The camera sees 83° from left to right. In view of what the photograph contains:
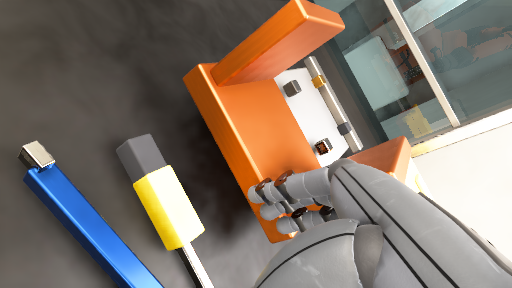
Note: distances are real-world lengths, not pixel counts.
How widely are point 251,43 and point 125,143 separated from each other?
11.3 cm

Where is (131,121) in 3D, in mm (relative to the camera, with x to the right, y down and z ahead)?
(-98, -18, 227)

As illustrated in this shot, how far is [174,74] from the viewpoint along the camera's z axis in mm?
285

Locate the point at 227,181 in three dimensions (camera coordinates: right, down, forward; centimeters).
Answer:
(-2.8, 3.6, 27.9)

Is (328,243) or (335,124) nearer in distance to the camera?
(328,243)

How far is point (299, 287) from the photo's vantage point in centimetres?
7.5

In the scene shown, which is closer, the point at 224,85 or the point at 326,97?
the point at 224,85

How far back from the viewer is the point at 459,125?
62.4 cm

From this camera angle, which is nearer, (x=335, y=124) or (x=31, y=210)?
(x=31, y=210)

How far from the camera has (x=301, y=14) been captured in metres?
0.184

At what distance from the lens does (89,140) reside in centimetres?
19.7

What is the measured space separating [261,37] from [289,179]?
0.109m

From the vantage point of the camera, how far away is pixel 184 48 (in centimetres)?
31.3

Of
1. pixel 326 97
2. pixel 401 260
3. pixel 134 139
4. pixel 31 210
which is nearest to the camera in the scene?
pixel 401 260

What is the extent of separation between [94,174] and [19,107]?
0.058 m

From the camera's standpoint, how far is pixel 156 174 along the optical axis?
19.9 cm

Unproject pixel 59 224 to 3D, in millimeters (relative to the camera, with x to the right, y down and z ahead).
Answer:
(-112, 46, 165)

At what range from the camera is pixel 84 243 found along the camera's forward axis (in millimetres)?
161

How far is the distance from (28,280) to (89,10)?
0.672 feet

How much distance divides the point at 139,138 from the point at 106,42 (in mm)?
98

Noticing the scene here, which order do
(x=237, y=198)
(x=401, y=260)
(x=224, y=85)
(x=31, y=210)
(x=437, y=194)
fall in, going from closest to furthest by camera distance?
(x=401, y=260) → (x=31, y=210) → (x=224, y=85) → (x=237, y=198) → (x=437, y=194)

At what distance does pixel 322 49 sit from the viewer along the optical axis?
27.96 inches
